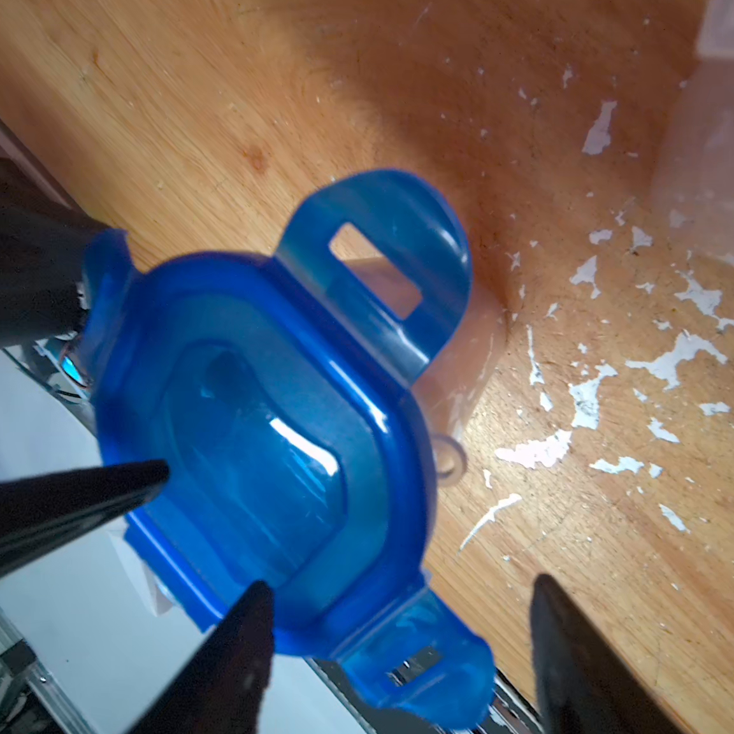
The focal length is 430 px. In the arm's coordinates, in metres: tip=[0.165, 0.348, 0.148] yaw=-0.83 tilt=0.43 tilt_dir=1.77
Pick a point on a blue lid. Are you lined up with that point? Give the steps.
Blue lid: pixel (253, 364)
Where the gripper would land: (407, 600)
Gap right in the image ≈ -0.026 m
Gap up in the image ≈ 0.051 m
Image right, in the arm's axes = (cos(yaw), sin(yaw)) = (cos(-0.83), sin(-0.83)) = (0.675, -0.738)
Image up, in the arm's axes = (-sin(yaw), cos(yaw)) = (0.738, 0.675)
Move = gap right × image right + gap up × image up = -0.026 × (0.675, -0.738) + 0.051 × (0.738, 0.675) = (0.020, 0.054) m
Goal = tip + move = (0.165, 0.348) + (0.020, 0.054) = (0.185, 0.402) m
Length of the move = √(0.020² + 0.054²) = 0.058 m
Lined up (within 0.02 m)? 0.058 ≥ 0.02, so no
